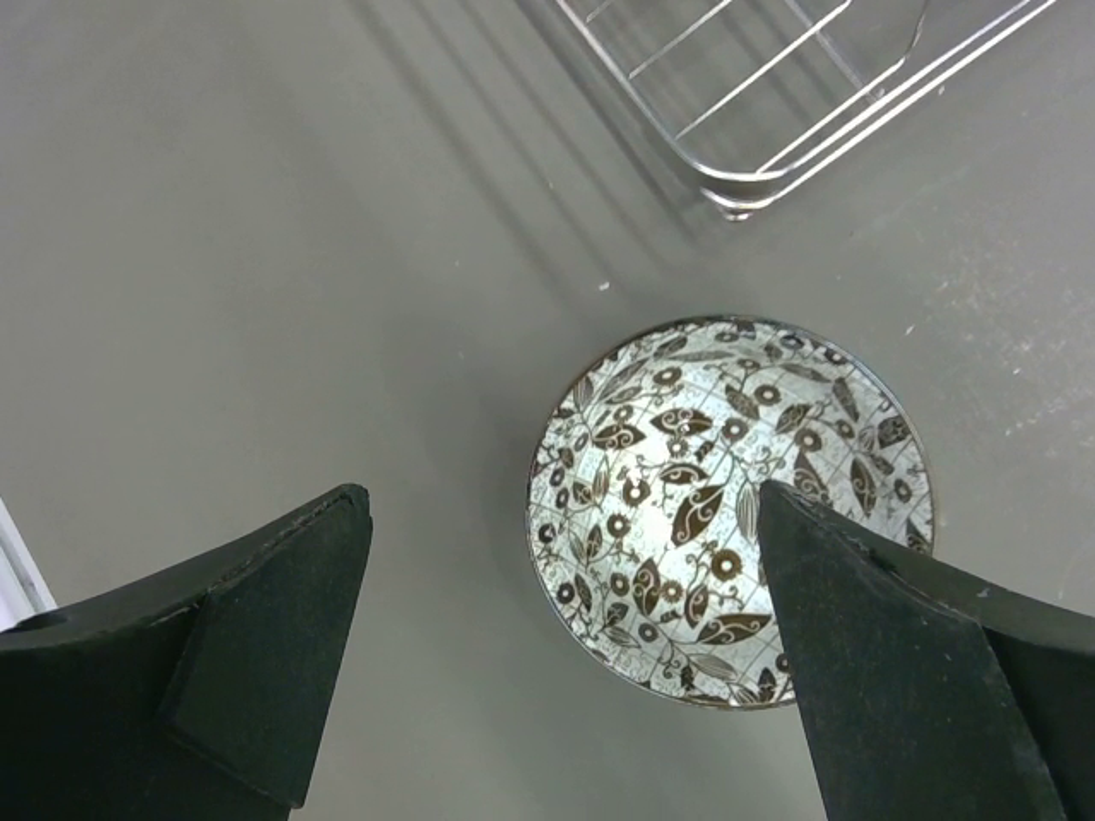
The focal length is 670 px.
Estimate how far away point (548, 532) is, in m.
0.213
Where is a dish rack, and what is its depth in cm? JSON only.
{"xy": [750, 93], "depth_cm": 26.6}
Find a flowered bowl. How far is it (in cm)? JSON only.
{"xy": [659, 448], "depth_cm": 23.9}
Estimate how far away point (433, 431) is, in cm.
29.3
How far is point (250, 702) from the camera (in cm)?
9.4
